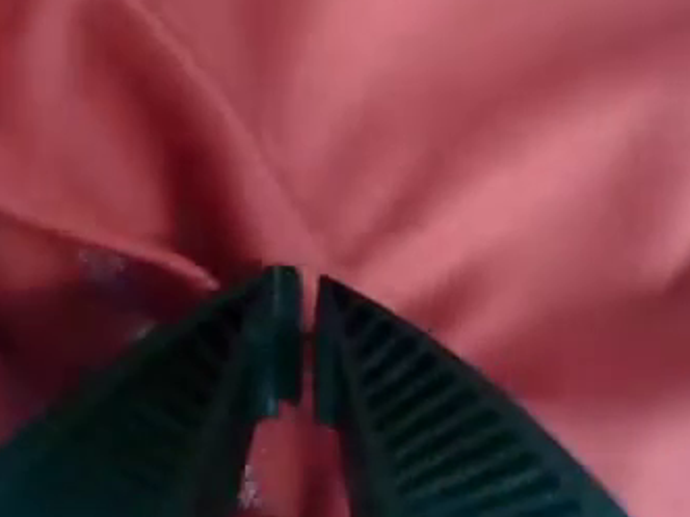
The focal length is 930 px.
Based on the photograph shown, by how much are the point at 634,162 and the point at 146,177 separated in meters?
0.078

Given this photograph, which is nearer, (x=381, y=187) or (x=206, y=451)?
(x=206, y=451)

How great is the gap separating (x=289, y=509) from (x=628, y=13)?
3.67 inches

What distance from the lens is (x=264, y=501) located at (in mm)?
139

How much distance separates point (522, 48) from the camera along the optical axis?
0.472ft

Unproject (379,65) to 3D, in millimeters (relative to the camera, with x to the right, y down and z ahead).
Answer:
(5, -29, 137)

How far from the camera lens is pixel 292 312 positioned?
0.129 meters

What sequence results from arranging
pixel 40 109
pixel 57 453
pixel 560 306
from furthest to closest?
pixel 560 306 → pixel 40 109 → pixel 57 453

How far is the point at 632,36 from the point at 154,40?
7.7 centimetres

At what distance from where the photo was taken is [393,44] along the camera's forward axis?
137 mm

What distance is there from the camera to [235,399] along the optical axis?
0.108 m

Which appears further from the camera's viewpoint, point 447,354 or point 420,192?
point 420,192

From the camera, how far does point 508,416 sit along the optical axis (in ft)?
0.330

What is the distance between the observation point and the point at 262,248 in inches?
5.17

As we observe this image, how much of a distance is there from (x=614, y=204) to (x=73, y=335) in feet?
0.282

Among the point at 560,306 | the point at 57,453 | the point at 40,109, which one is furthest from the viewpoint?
the point at 560,306

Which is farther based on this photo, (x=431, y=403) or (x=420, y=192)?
(x=420, y=192)

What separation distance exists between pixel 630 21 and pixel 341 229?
58 millimetres

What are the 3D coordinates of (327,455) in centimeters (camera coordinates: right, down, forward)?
(-0.3, 2.9, 14.0)

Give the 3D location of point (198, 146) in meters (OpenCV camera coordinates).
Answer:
(-0.020, -0.015, 0.126)

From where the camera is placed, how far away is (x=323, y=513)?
14.2 centimetres

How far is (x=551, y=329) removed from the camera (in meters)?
0.152

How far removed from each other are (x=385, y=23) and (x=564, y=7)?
3.1cm
